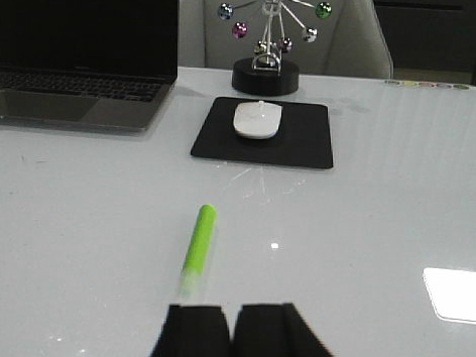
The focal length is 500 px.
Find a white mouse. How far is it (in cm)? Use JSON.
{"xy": [257, 119], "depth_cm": 61.2}
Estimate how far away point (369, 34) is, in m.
0.91
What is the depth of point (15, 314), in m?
0.35
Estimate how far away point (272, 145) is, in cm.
60.1
